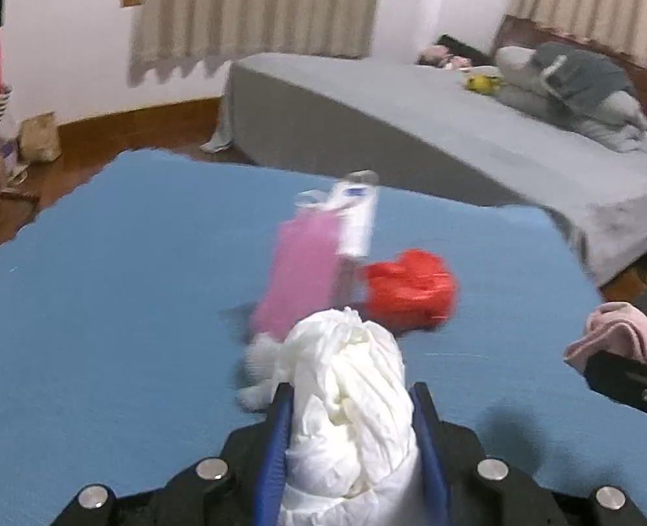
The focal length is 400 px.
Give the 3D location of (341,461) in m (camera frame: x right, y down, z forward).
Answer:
(0.004, 0.046, 0.086)

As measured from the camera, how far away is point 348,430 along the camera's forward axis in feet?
0.304

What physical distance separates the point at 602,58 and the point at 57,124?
9.045 ft

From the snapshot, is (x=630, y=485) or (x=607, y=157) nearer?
(x=630, y=485)

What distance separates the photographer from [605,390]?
0.139 m

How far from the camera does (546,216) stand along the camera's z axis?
482 millimetres

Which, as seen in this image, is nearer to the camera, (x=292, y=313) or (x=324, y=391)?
(x=324, y=391)

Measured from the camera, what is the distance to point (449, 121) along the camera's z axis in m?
1.028

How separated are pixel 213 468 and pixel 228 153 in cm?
196.0

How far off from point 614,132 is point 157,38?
2304 millimetres

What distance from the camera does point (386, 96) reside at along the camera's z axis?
1.188 meters

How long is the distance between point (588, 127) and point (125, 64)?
7.654 feet

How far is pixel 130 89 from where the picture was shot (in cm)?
194.5

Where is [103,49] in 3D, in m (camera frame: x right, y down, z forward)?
(-1.209, -1.181, 1.721)

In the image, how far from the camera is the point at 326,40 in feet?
7.770

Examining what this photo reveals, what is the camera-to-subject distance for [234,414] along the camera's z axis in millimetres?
204

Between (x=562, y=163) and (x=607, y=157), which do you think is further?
(x=607, y=157)

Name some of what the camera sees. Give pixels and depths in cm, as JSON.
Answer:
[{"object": "blue tablecloth", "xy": [54, 365], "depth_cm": 21.2}, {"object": "crumpled white wad", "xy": [350, 445], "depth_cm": 8.9}]
